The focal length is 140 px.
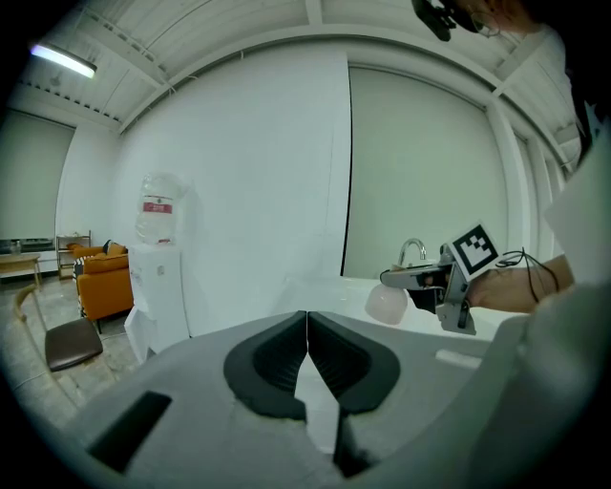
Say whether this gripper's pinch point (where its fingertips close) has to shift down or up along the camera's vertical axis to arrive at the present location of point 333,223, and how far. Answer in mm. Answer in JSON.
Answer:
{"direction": "up", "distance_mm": 140}

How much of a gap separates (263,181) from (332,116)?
21.75 inches

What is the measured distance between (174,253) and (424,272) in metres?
1.21

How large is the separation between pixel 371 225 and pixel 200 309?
1.25 metres

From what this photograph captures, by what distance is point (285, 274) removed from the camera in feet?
2.35

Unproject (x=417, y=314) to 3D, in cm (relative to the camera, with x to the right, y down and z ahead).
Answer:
(42.0, 27.4, 43.1)

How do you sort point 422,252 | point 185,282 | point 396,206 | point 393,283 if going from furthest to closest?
1. point 185,282
2. point 396,206
3. point 422,252
4. point 393,283

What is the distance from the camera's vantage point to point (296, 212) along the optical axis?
69.9 cm

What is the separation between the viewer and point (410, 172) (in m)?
0.73

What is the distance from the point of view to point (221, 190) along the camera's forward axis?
2.520 feet

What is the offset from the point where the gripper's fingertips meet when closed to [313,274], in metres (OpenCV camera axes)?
(0.027, 0.105, 0.582)

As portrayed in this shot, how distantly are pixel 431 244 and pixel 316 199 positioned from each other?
29.62 inches

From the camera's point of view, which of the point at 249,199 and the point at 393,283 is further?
the point at 249,199

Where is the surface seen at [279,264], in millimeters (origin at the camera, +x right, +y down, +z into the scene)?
(-138, 111, 719)

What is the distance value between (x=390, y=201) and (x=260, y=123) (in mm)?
931

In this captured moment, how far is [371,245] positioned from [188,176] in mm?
1324

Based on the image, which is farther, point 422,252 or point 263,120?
point 263,120

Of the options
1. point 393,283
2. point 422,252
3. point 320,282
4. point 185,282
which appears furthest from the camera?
point 185,282

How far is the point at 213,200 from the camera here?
77.8 centimetres

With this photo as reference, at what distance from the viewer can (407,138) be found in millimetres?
722

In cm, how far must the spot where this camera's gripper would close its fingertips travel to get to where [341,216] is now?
60.3

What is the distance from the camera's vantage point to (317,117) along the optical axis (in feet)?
2.21

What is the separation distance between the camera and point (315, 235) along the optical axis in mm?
686

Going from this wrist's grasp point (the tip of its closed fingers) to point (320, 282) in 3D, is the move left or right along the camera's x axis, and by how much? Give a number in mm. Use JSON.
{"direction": "right", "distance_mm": 58}

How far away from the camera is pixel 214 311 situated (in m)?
0.80

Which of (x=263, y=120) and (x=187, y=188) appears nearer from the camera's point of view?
(x=263, y=120)

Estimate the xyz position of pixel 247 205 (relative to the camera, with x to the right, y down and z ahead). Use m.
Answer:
(-0.320, -0.199, 0.742)
